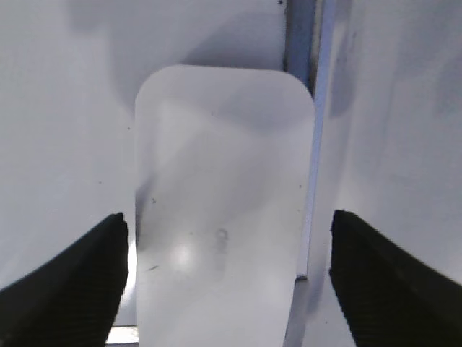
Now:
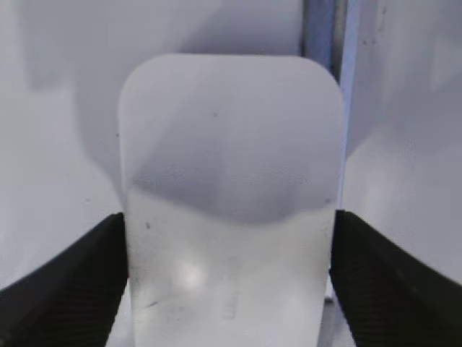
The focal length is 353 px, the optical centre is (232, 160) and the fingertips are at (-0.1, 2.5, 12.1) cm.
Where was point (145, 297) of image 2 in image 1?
[148, 261]
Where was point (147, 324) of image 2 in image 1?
[149, 285]
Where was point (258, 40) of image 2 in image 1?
[248, 55]
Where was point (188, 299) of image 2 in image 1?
[184, 264]
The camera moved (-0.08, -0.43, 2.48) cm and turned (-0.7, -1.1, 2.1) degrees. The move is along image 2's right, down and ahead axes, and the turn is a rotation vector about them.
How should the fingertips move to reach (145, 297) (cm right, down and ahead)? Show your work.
Same point in image 1: (148, 261)
Lens distortion: small
With the camera's turn undone = (148, 261) rotated by (0.7, 1.1, -2.1) degrees = (159, 259)
Parallax in y = 259 - 297 = -38 px
Pixels from centre = 259 - 160 = 99 px
Depth = (focal length * move down - pixels from centre * move ahead) / parallax = (353 * (-0.43) - 99 * 2.48) / (-38) = (-151.79 - 245.52) / (-38) = -397.31 / (-38) = 10.5 cm
Right of the camera = (x - centre x) * depth / focal length = (145 - 232) * 10.5 / 353 = -2.6 cm
Down from the camera = (y - centre y) * depth / focal length = (297 - 160) * 10.5 / 353 = 4.1 cm
From the fingertips = (right, down, depth) - fingertips = (-2.6, 4.1, 10.5) - (-0.1, 2.5, 12.1) = (-2.5, 1.6, -1.6) cm
Between the fingers? maybe
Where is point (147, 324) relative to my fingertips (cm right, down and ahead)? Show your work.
Same point in image 1: (149, 285)
Lens distortion: small
With the camera's turn undone = (149, 285) rotated by (0.7, 1.1, -2.1) degrees = (161, 282)
Parallax in y = 282 - 324 = -42 px
Pixels from centre = 282 - 160 = 122 px
Depth = (focal length * move down - pixels from centre * move ahead) / parallax = (353 * (-0.43) - 122 * 2.48) / (-42) = (-151.79 - 302.56) / (-42) = -454.35 / (-42) = 10.8 cm
Right of the camera = (x - centre x) * depth / focal length = (147 - 232) * 10.8 / 353 = -2.6 cm
Down from the camera = (y - centre y) * depth / focal length = (324 - 160) * 10.8 / 353 = 5.0 cm
From the fingertips = (right, down, depth) - fingertips = (-2.6, 5.0, 10.8) - (-0.1, 2.5, 12.1) = (-2.5, 2.5, -1.3) cm
Between the fingers? maybe
